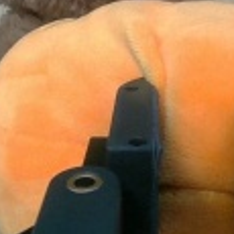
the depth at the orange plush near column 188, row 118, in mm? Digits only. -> 102
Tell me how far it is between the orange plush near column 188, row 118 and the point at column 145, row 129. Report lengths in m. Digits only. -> 0.023
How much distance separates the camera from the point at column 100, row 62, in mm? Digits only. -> 118
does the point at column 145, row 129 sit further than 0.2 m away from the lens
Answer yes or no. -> no
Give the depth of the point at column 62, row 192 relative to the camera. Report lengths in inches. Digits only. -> 2.7
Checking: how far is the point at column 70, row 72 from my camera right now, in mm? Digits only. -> 121
